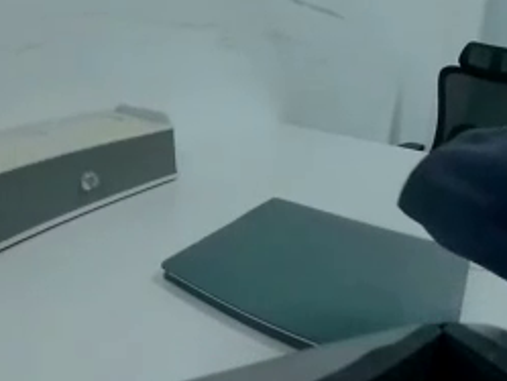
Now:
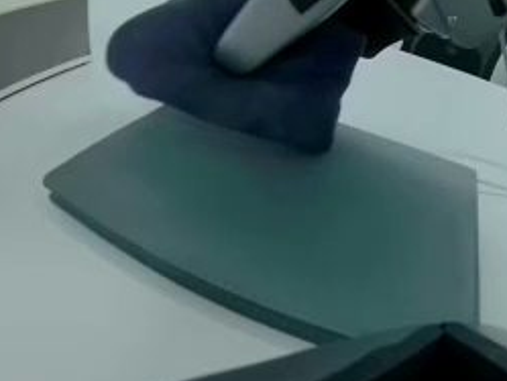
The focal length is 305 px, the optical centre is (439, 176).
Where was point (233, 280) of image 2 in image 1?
[295, 331]
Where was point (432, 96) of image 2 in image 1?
hidden
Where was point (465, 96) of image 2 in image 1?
hidden
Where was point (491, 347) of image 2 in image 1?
on the gripper
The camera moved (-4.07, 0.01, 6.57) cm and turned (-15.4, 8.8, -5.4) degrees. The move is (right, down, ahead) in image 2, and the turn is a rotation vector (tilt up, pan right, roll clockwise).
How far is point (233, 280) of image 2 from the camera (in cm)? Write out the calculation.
In image 1: (295, 331)
Lens distortion: too large to triangulate
Estimated depth ≈ 9.8 cm
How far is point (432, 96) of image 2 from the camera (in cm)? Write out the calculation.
In image 1: hidden, so can't triangulate
Estimated depth ≈ 35.6 cm
